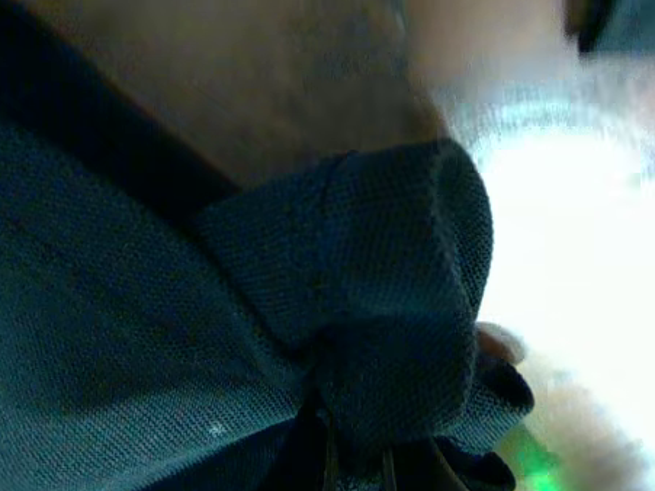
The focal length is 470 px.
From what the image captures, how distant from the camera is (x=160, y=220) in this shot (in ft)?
0.256

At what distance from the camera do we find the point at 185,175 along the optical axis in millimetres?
77

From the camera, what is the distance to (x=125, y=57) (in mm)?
70

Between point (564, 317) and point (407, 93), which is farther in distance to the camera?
point (564, 317)

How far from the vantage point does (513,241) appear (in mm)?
82

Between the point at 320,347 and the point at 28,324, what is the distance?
2.12 inches

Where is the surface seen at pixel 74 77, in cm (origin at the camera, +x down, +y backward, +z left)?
(-2.5, -7.1, 3.7)

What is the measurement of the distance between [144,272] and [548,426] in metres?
0.098

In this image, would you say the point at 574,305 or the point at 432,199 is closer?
the point at 432,199

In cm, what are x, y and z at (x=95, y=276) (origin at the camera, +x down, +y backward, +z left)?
(0.5, -8.4, 4.0)

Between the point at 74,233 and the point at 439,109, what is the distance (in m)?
0.062

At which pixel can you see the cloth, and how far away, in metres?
(362, 263), 0.070 metres

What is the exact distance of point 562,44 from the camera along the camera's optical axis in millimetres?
64

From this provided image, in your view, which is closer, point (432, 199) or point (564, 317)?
point (432, 199)

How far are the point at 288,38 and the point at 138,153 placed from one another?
0.097ft

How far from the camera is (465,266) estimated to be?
75mm

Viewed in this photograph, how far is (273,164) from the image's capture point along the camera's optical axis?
7.8 centimetres

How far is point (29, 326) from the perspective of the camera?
89mm
